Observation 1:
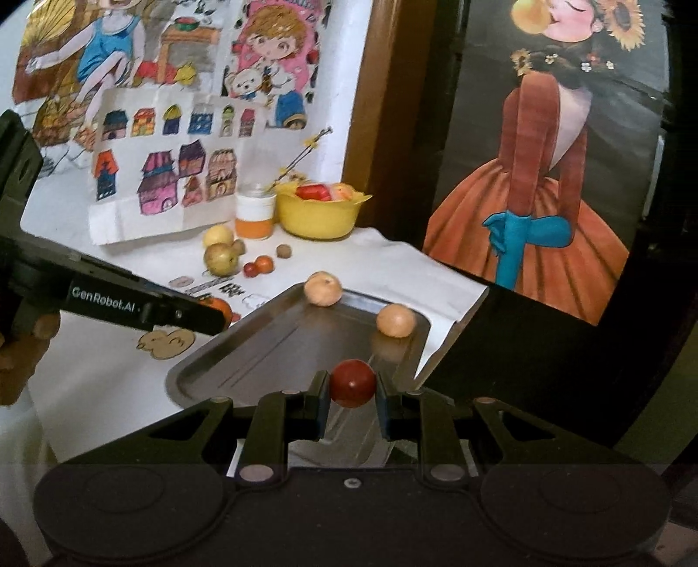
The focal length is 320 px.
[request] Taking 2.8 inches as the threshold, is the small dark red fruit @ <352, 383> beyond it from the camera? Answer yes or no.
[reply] Yes.
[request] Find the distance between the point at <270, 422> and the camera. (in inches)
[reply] It's about 3.0 inches away.
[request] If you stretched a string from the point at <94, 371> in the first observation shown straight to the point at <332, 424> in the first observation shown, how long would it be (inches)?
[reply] The distance is about 10.2 inches.
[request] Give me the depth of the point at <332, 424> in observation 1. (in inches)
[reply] The depth is 10.8 inches.
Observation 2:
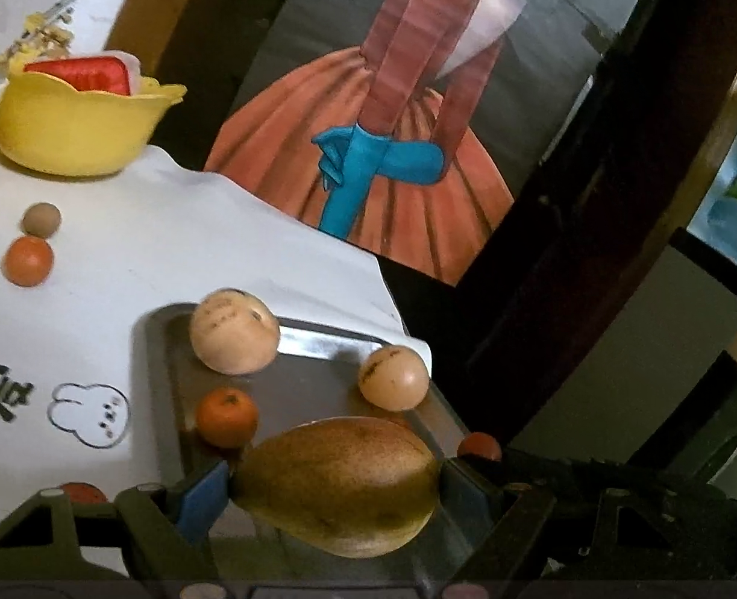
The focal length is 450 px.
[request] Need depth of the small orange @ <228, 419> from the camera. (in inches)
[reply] The small orange @ <228, 419> sits about 7.5 inches away.
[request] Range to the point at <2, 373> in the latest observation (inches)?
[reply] Looks like 6.1 inches.
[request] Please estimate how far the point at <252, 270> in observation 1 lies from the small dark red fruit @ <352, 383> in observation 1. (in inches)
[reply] Best guess: 16.2 inches.
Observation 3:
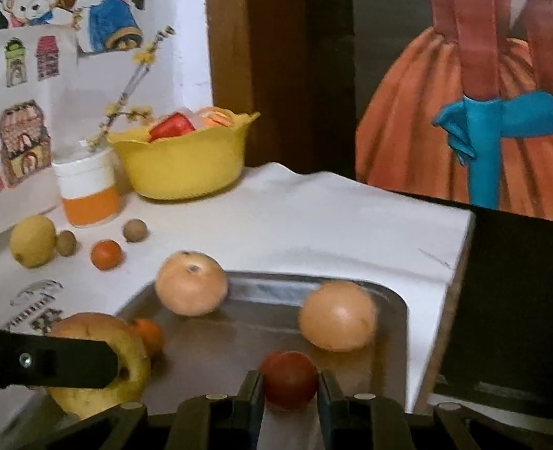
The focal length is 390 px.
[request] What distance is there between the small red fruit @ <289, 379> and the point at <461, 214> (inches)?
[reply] Close to 15.7 inches.
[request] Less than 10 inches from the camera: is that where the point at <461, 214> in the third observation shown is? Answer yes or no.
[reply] No.
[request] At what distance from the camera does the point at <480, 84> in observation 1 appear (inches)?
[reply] The point at <480, 84> in observation 1 sits about 27.7 inches away.
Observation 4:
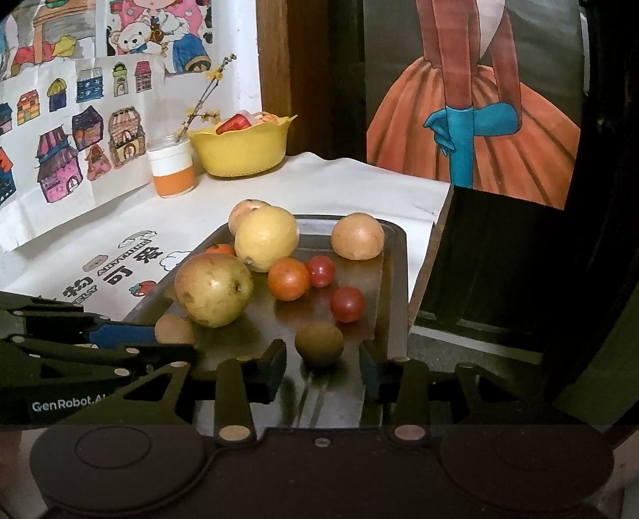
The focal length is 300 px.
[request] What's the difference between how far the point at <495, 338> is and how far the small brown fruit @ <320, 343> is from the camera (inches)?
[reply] 30.3 inches, approximately.
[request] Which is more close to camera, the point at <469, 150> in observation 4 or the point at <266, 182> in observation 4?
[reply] The point at <266, 182> in observation 4 is nearer.
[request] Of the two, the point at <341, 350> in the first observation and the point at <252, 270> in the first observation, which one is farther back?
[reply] The point at <252, 270> in the first observation, by depth.
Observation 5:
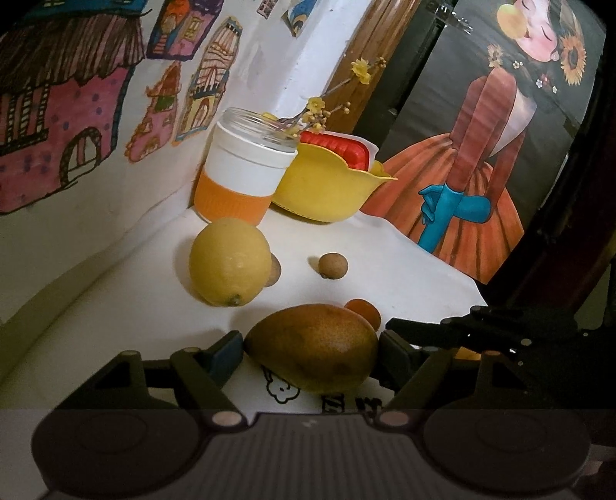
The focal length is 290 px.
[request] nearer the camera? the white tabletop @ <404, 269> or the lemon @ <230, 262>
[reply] The closer one is the lemon.
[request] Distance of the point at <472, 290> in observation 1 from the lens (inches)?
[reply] Roughly 23.9 inches from the viewpoint.
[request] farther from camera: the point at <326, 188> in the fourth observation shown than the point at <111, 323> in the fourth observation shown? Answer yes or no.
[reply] Yes.
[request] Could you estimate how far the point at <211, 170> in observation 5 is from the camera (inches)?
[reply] 9.5 inches.
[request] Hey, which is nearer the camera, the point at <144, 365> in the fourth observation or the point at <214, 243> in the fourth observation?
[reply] The point at <144, 365> in the fourth observation, I think.
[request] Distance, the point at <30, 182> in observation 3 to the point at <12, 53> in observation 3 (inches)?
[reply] They're about 7.0 inches apart.
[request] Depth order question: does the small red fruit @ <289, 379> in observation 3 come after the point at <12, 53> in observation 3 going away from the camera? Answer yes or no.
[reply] No.
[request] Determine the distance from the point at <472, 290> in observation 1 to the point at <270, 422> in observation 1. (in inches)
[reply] Best guess: 23.2 inches.
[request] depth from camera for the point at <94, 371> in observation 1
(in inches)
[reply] Looks like 10.3 inches.
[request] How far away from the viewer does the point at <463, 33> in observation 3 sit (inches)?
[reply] Approximately 23.9 inches.
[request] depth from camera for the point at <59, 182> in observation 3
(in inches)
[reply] That's 18.0 inches.
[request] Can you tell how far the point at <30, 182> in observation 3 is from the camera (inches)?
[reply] About 17.4 inches from the camera.
